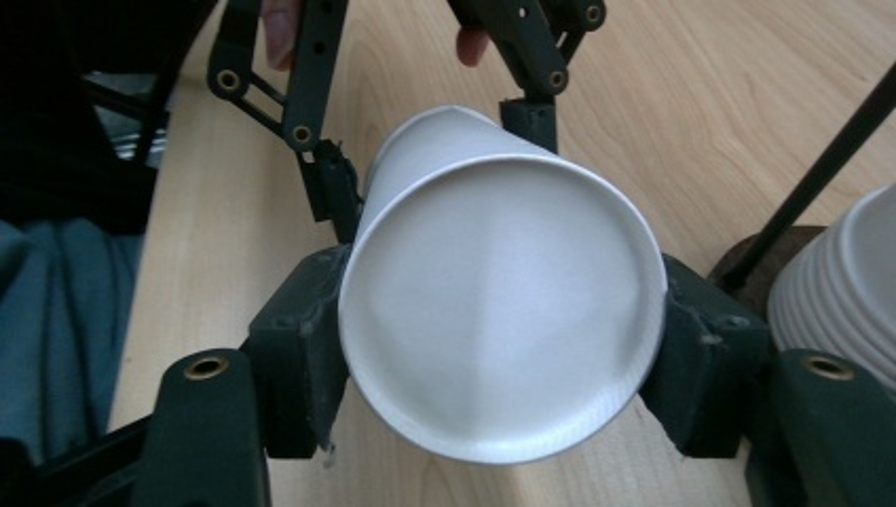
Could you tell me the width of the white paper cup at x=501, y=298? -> Probably around 5.5 centimeters.
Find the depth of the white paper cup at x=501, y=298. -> That's 7.9 centimeters.
